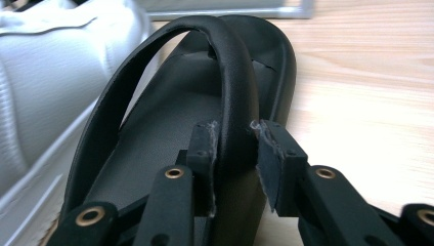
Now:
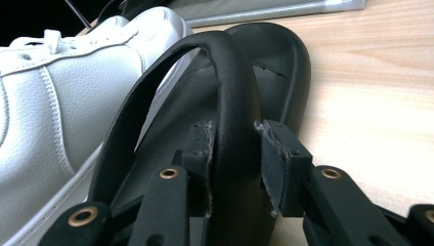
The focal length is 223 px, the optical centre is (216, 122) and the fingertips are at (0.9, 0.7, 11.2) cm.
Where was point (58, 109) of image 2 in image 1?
[9, 93]
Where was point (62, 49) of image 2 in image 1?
[8, 23]
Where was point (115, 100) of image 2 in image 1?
[79, 87]
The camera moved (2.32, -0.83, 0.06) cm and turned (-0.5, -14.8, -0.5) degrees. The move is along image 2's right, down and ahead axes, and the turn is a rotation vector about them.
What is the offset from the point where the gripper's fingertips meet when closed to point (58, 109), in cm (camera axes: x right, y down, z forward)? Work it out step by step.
Same point in image 1: (9, 93)
Lens distortion: small
Corrected for the turn = (9, 93) rotated by (0.5, 14.8, 0.5) degrees = (97, 95)
Disparity in x = 97 - 58 = 39 px
Pixels from centre = 97 - 216 = -119 px
Depth = (focal length × move right - pixels from centre × move ahead) / disparity = (223 × 2.32 - (-119) × 0.06) / 39 = (517.36 - (-7.14)) / 39 = 524.5 / 39 = 13.4 cm
Right of the camera = (x - centre x) × depth / focal length = (58 - 216) × 13.4 / 223 = -9.5 cm
Down from the camera = (y - centre y) × depth / focal length = (109 - 122) × 13.4 / 223 = -0.8 cm
From the fingertips = (right, down, depth) - fingertips = (-9.5, -0.8, 13.4) - (0.9, 0.7, 11.2) = (-10.4, -1.5, 2.2) cm
Between the fingers? no
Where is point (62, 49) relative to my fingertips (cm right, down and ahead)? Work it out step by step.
Same point in image 1: (8, 23)
Lens distortion: small
Corrected for the turn = (8, 23) rotated by (0.5, 14.8, 0.5) degrees = (97, 36)
Disparity in x = 97 - 62 = 35 px
Pixels from centre = 97 - 216 = -119 px
Depth = (focal length × move right - pixels from centre × move ahead) / disparity = (223 × 2.32 - (-119) × 0.06) / 35 = (517.36 - (-7.14)) / 35 = 524.5 / 35 = 15.0 cm
Right of the camera = (x - centre x) × depth / focal length = (62 - 216) × 15.0 / 223 = -10.4 cm
Down from the camera = (y - centre y) × depth / focal length = (49 - 122) × 15.0 / 223 = -4.9 cm
From the fingertips = (right, down, depth) - fingertips = (-10.4, -4.9, 15.0) - (0.9, 0.7, 11.2) = (-11.3, -5.6, 3.8) cm
Between the fingers? no
